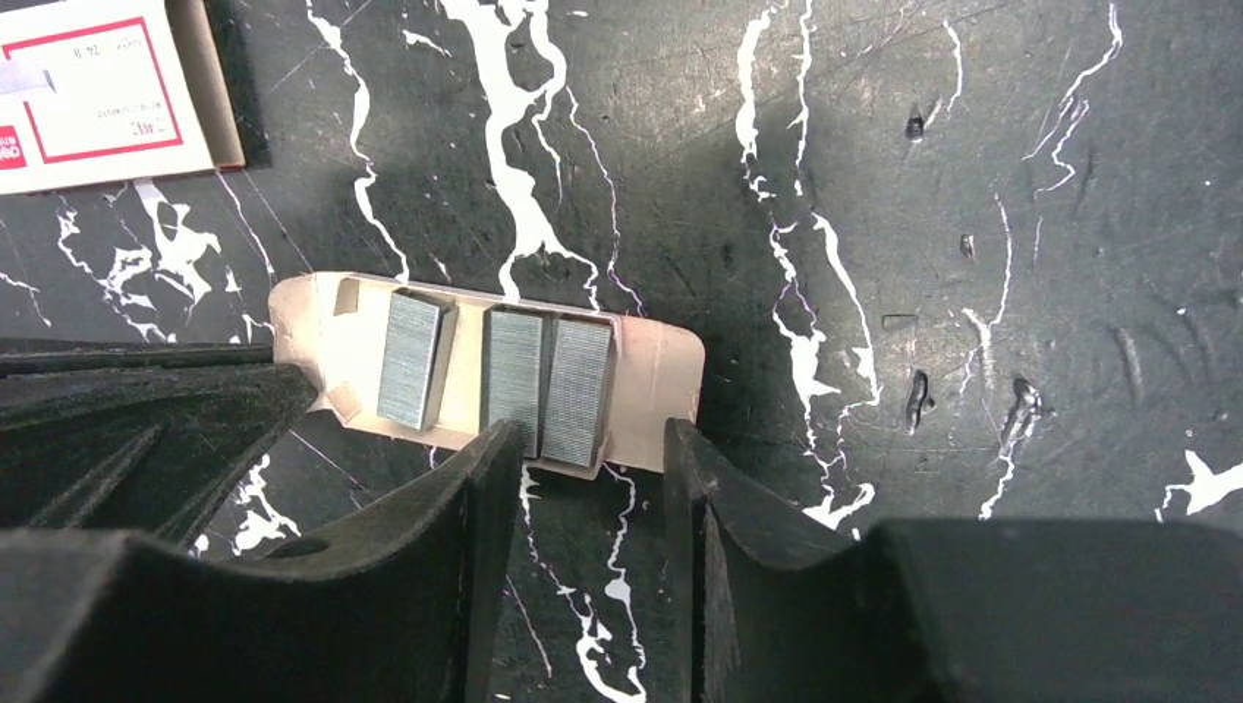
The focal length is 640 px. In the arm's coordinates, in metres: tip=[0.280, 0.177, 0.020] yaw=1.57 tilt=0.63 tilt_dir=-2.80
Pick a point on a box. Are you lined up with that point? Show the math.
Box: pixel (115, 95)
Spot straight below the gripper: (589, 433)
Error right in the image: about -0.109 m
Error up in the image: about 0.076 m
Image right, in the arm's axes = (cos(yaw), sin(yaw)) = (cos(1.57), sin(1.57)) = (0.001, 1.000)
Image up, in the arm's axes = (-sin(yaw), cos(yaw)) = (-1.000, 0.001)
Move = error right * image right + error up * image up = -0.109 * (0.001, 1.000) + 0.076 * (-1.000, 0.001) = (-0.076, -0.109) m
New position = tip + move = (0.280, 0.177) + (-0.076, -0.109) = (0.204, 0.068) m
Length of the move = sqrt((-0.076)^2 + (-0.109)^2) = 0.133 m
Lined up (within 0.02 m)? 0.133 >= 0.02, so no
